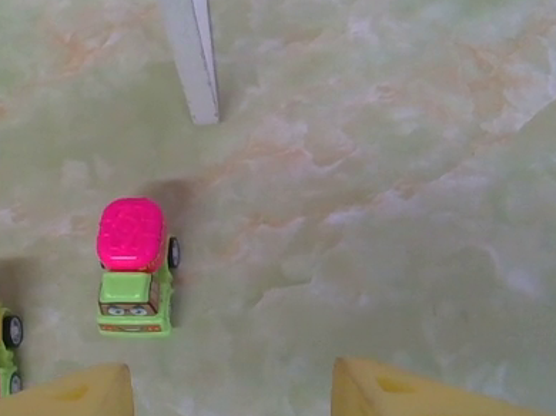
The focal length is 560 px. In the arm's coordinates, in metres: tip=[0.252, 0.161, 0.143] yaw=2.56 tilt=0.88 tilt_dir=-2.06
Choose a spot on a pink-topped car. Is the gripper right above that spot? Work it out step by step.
Pink-topped car: pixel (134, 268)
Spot straight below the gripper: (272, 410)
Gap right in the picture ≈ -0.048 m
Gap up in the picture ≈ 0.050 m
Picture right, in the arm's axes = (cos(yaw), sin(yaw)) = (cos(2.56), sin(2.56)) = (-0.836, 0.549)
Picture up, in the arm's axes = (-sin(yaw), cos(yaw)) = (-0.549, -0.836)
Move = gap right · picture right + gap up · picture up = -0.048 · (-0.836, 0.549) + 0.050 · (-0.549, -0.836) = (0.013, -0.068) m
Target = tip + move = (0.252, 0.161) + (0.013, -0.068) = (0.265, 0.093) m
Distance to move = √(0.013² + (-0.068)²) = 0.069 m
Lined up (within 0.02 m)? 0.069 ≥ 0.02, so no
